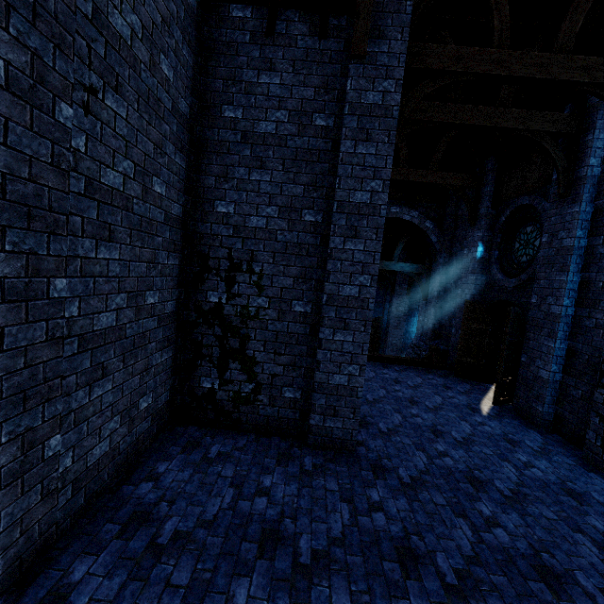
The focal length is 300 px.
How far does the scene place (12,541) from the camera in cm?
254

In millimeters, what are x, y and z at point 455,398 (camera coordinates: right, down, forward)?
(4197, 2648, 8266)

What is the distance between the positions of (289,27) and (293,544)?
723cm

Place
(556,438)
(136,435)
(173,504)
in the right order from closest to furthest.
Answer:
(173,504) → (136,435) → (556,438)

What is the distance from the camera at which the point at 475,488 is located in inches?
179

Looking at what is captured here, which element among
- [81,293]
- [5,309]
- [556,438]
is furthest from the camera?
[556,438]

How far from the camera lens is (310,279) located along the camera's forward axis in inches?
205

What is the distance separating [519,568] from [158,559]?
12.5 ft

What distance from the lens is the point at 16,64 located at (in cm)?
216

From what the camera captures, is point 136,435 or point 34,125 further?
point 136,435

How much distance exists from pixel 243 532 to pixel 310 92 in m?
6.24

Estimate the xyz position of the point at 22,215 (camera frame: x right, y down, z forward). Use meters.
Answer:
(-2.15, -0.66, 2.32)

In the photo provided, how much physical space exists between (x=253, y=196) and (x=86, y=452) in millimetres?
4177

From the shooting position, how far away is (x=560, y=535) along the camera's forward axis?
3.81 m

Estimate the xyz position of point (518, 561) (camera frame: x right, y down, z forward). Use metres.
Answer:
(2.42, 2.90, 3.38)

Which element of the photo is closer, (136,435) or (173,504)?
(173,504)

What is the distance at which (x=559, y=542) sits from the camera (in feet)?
12.2

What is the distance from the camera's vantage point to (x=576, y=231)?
6.48 m

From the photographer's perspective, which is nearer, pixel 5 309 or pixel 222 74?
pixel 5 309

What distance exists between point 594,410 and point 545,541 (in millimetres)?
3254

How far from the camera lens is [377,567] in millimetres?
3123

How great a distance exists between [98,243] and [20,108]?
49.2 inches

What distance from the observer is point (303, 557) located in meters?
3.15
